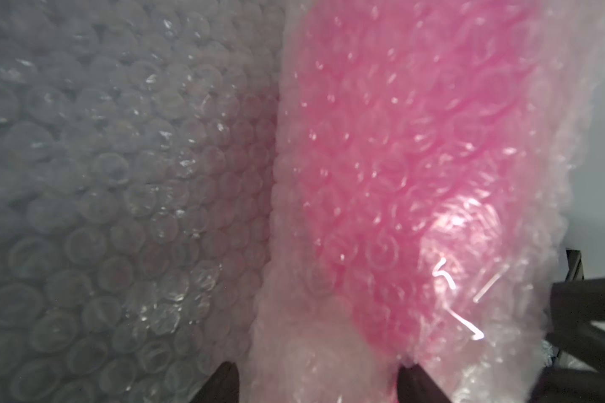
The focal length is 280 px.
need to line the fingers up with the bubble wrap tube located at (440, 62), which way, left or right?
Right.

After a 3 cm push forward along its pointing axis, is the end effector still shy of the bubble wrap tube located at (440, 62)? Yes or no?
No.

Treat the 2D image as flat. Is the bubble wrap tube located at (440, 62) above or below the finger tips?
Above.

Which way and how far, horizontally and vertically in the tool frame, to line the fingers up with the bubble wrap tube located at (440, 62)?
Right: 3.0 cm; up: 8.7 cm.

